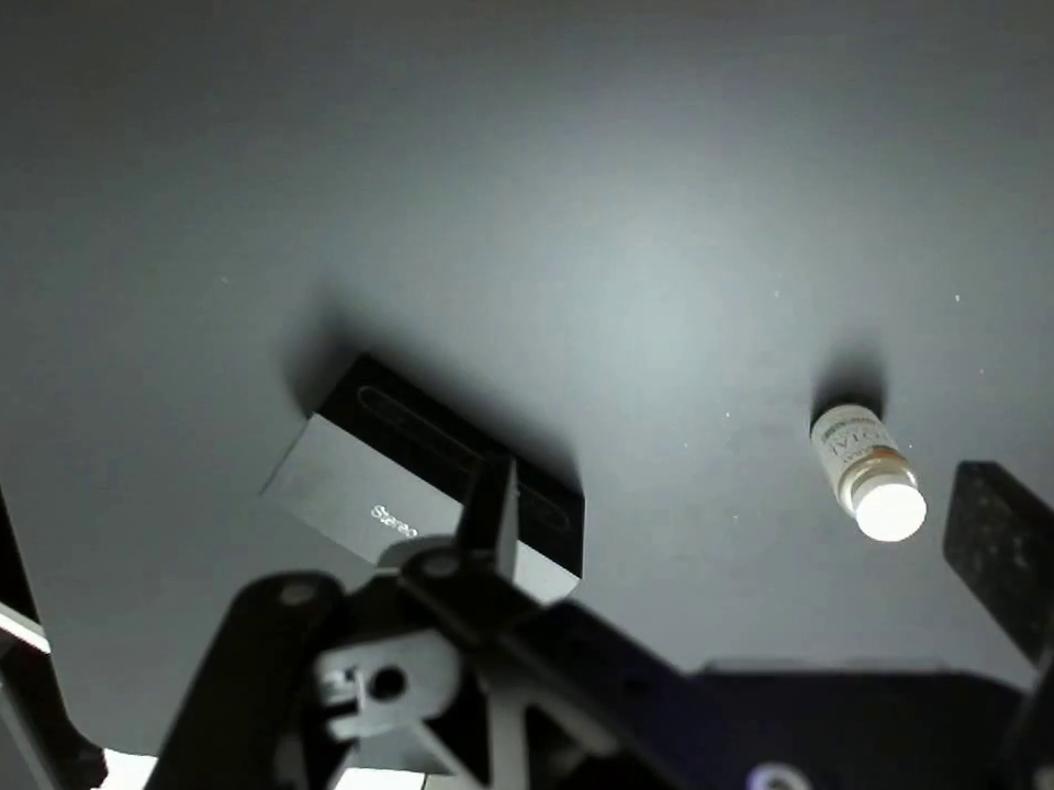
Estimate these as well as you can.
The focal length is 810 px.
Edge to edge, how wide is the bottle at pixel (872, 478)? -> 4.7 cm
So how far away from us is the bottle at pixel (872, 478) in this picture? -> 49.3 cm
